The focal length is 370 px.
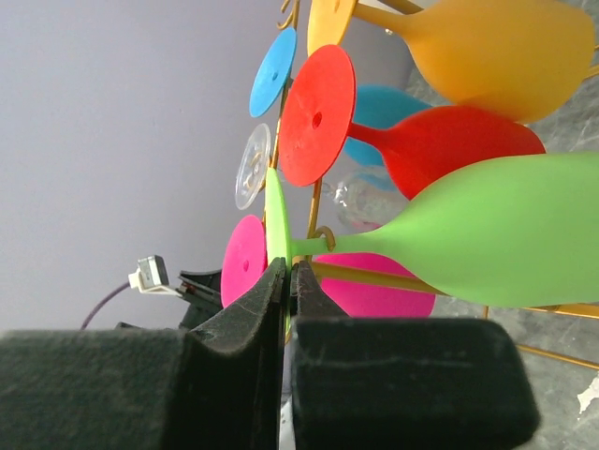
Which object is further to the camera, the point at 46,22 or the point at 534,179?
the point at 46,22

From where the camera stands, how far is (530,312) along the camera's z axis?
1.364ft

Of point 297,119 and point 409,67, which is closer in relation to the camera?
point 297,119

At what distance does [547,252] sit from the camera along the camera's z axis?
6.21 inches

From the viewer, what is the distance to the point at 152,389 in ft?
0.099

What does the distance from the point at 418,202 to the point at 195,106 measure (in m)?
0.585

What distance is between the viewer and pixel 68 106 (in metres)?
0.603

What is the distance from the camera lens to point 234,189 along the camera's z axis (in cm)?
72.9

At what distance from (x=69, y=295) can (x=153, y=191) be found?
9.80 inches

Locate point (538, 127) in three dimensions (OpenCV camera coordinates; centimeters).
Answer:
(28.7, -11.7, 45.1)

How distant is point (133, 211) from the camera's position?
0.679 m

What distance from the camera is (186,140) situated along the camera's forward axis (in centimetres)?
67.7

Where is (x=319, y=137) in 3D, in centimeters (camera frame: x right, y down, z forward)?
(0.7, -4.4, 19.1)

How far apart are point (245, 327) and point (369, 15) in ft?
0.679

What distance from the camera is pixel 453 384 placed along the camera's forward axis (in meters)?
0.030

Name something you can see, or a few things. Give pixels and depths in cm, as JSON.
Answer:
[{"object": "green bowl", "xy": [505, 235], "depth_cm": 15.9}]

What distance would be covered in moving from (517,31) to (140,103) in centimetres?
59.6

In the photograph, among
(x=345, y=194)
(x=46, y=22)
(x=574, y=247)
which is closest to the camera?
(x=574, y=247)
